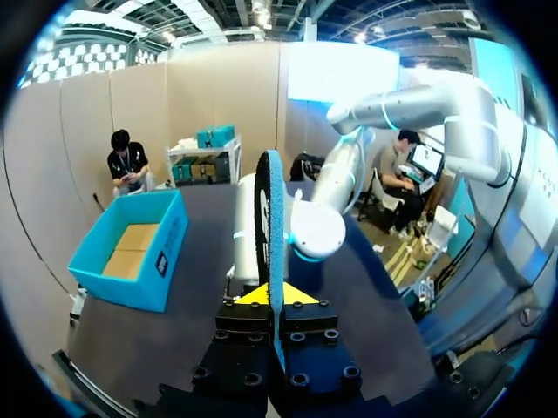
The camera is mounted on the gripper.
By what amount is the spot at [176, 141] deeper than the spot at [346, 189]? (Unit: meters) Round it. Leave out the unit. 1.6
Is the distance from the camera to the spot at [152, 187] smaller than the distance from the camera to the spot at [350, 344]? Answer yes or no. No.
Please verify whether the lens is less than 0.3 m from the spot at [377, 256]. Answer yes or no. No.
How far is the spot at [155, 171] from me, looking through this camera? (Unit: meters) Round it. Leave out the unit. 2.0
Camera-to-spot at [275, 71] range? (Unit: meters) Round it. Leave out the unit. 1.6
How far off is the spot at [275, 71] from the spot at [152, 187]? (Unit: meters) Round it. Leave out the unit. 1.8
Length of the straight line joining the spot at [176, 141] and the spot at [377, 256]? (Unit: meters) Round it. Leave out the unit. 2.5
